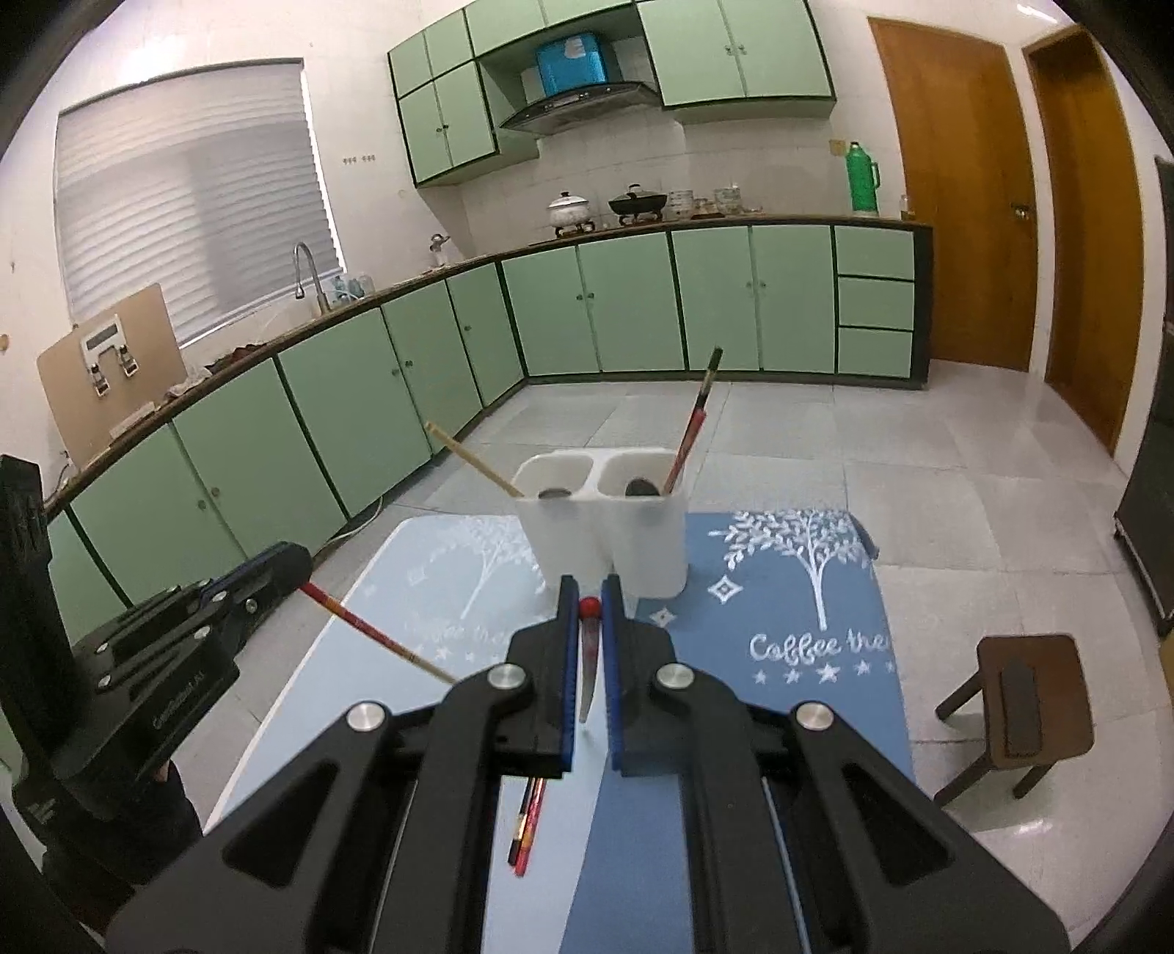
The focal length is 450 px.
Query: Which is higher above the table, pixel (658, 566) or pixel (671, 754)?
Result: It's pixel (671, 754).
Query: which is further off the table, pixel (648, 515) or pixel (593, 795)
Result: Pixel (648, 515) is higher.
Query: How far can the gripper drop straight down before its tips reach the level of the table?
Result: The drop is 22.4 centimeters.
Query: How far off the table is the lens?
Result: It's 32.4 centimeters up.
